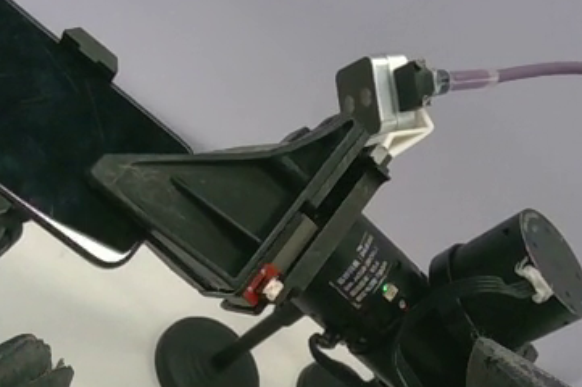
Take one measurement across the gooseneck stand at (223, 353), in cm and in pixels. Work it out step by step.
Real size ≈ 9.8 cm
Endpoints: (172, 325), (257, 371)
Size in pixels = √((257 - 172)² + (371 - 325)²) = 97 px
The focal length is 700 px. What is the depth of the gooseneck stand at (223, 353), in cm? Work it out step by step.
Distance from the camera = focal length × real size / size in pixels = 700 × 9.8 / 97 = 70.7 cm
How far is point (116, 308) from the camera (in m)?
0.647
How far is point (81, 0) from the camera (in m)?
0.730
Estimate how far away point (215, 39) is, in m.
0.753
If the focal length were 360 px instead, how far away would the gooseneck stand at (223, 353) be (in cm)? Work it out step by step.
Distance from the camera = focal length × real size / size in pixels = 360 × 9.8 / 97 = 36.4 cm
